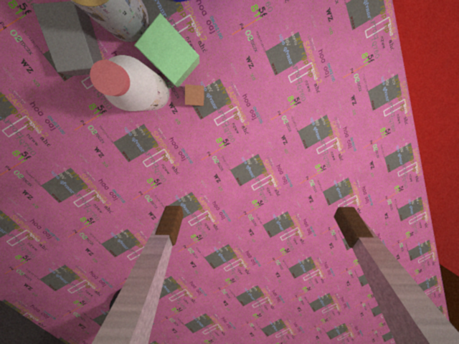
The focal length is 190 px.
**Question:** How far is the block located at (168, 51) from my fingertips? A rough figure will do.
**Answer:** approx. 28 cm

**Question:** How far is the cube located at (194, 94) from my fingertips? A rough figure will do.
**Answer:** approx. 28 cm

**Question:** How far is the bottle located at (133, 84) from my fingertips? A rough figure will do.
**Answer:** approx. 19 cm

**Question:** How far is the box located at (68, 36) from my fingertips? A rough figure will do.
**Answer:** approx. 36 cm

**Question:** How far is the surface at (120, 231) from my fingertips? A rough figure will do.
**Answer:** approx. 42 cm

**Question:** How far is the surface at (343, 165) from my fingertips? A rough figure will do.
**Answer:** approx. 42 cm

